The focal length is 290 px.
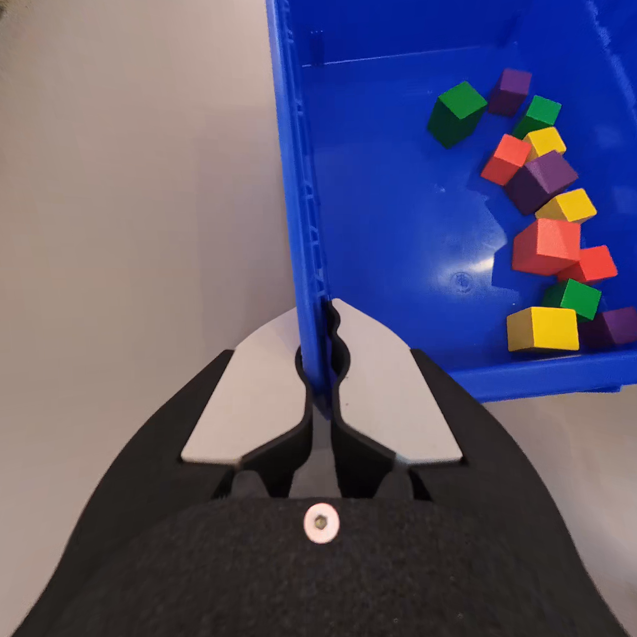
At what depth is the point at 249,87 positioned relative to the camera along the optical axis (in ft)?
0.871

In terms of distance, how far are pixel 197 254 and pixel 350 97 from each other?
0.177 m

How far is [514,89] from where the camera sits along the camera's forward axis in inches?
8.18

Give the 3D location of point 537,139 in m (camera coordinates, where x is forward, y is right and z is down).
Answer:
(0.193, 0.149, -0.121)

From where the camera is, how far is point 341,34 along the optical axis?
22.6 centimetres

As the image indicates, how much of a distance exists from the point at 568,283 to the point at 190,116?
1.013ft

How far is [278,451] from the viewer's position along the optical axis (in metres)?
0.066

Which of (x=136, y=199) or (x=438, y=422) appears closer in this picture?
(x=438, y=422)

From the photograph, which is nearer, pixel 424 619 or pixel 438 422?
pixel 424 619

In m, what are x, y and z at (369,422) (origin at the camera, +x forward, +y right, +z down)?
(0.070, 0.013, 0.026)

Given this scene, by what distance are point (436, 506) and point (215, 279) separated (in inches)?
7.61

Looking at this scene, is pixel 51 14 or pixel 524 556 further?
pixel 51 14

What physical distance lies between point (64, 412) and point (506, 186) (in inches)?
12.83

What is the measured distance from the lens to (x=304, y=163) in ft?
0.447

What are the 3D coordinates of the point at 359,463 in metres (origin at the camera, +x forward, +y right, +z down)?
(0.070, 0.010, 0.036)

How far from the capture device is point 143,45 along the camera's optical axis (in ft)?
0.859

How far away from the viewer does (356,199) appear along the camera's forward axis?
21.4 centimetres

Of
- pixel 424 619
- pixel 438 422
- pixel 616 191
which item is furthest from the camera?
pixel 616 191

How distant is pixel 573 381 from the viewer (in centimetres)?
13.3

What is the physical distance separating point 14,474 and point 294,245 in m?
0.201

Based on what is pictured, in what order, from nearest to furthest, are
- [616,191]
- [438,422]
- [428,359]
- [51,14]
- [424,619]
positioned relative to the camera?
[424,619] < [438,422] < [428,359] < [616,191] < [51,14]

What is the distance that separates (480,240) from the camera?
0.204 m

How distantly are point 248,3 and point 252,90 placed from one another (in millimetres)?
119
